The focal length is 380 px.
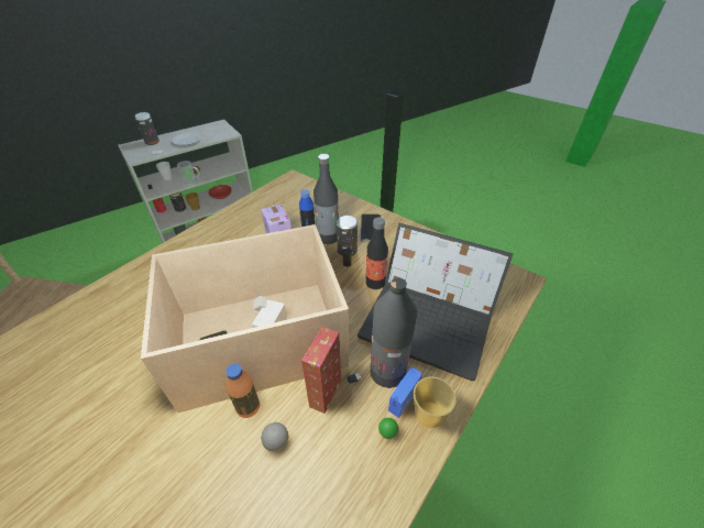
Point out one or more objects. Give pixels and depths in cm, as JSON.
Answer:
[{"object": "laptop", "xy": [446, 296], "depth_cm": 106.3}, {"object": "ball", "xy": [388, 428], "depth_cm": 78.5}, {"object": "box", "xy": [404, 393], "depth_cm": 81.2}, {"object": "cup", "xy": [432, 400], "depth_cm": 86.0}]

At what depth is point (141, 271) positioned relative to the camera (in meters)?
1.181

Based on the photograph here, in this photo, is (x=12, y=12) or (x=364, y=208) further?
(x=12, y=12)

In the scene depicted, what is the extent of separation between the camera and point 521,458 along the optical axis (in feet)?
5.108

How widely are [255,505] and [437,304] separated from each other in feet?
2.122

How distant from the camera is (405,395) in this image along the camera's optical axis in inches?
31.84

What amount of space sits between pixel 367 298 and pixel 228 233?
1.845 feet

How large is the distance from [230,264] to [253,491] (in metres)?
0.521

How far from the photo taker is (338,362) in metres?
0.835

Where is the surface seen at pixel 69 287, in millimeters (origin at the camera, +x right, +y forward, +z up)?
(-1207, 1623, -101)

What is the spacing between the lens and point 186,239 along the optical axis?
129.5 cm

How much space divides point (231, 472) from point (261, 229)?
2.599 ft

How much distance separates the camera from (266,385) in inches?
34.76

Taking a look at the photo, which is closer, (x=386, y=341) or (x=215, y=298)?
(x=386, y=341)

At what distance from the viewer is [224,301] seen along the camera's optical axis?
106.7cm

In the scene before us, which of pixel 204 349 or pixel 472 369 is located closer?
pixel 204 349

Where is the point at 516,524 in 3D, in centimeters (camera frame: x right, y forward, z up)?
(60.3, 139.0, -95.4)

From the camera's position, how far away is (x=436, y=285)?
1065 mm
